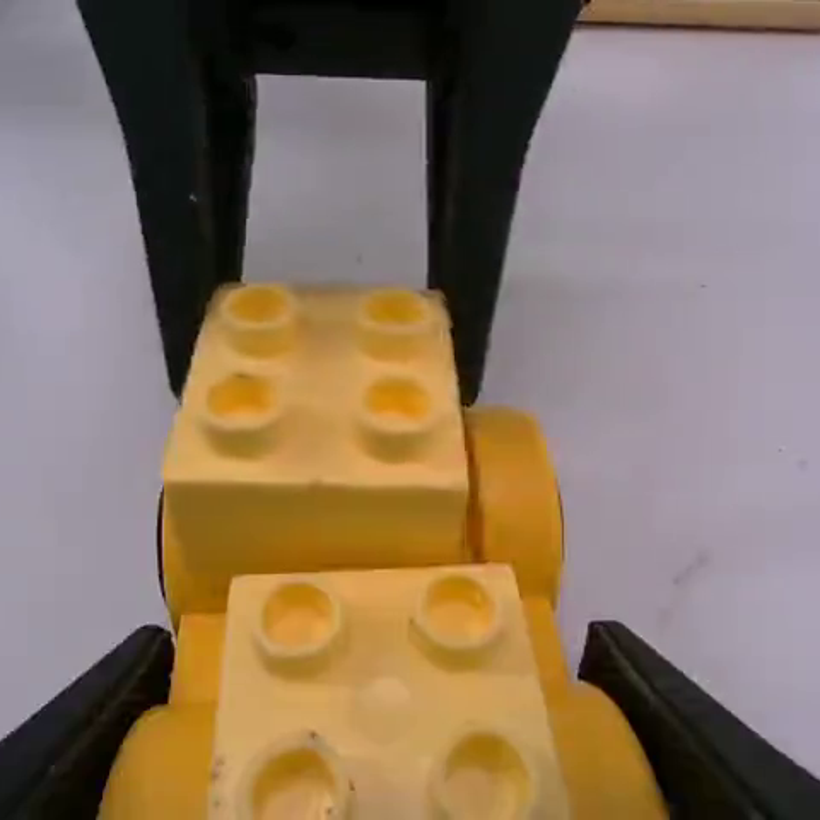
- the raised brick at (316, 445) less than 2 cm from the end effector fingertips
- No
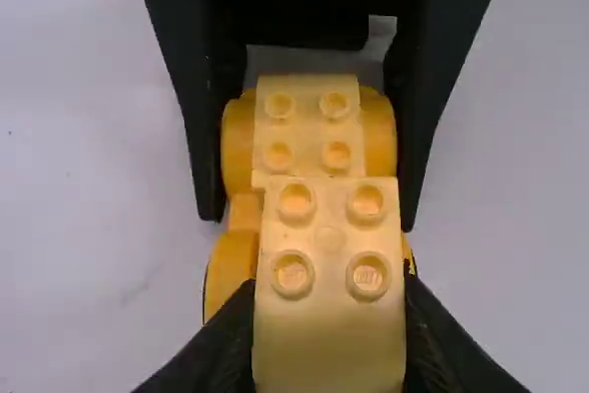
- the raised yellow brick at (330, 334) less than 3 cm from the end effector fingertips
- Yes
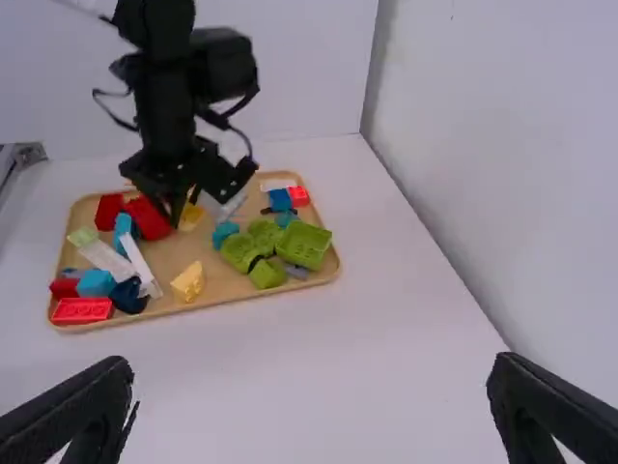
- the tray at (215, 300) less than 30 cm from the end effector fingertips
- No
